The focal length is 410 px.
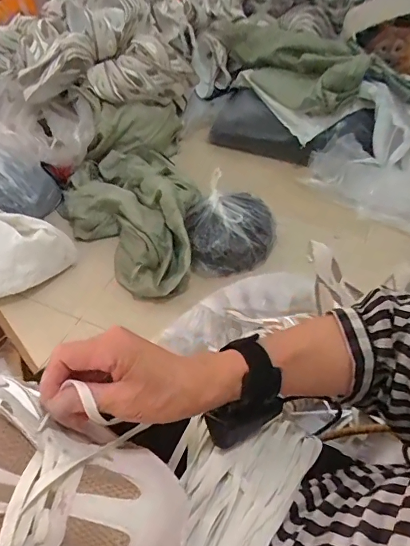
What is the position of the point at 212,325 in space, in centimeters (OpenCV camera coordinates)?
(1.6, 10.9, 84.2)

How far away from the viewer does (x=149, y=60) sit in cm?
138.6

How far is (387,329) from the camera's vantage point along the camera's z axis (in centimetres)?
34.8

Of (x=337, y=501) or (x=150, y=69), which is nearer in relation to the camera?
(x=337, y=501)

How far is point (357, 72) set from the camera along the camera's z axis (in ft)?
3.568

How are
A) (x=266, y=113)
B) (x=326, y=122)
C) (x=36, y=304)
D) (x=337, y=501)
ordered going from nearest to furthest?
(x=337, y=501)
(x=36, y=304)
(x=326, y=122)
(x=266, y=113)

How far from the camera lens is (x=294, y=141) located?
51.08 inches

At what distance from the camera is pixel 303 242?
1.174m

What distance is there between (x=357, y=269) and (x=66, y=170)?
3.173ft

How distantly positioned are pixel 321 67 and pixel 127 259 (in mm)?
786

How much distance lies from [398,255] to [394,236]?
0.069m

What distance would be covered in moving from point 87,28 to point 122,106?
0.286 metres

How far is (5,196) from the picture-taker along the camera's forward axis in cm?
114.0

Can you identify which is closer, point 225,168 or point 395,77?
point 395,77

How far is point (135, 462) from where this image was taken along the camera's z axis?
310mm

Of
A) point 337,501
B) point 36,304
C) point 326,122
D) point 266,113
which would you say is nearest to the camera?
point 337,501

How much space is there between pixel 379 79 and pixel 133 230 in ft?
2.527

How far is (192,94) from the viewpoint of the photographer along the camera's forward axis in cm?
159.6

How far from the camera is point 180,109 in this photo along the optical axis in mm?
1538

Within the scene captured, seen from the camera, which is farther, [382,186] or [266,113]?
[266,113]

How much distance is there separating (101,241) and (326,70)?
0.804 metres

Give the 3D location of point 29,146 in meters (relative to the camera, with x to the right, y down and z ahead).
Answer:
(-0.524, -0.378, 1.224)

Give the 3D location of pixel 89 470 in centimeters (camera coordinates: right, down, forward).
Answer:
(-8.3, 14.2, 29.5)
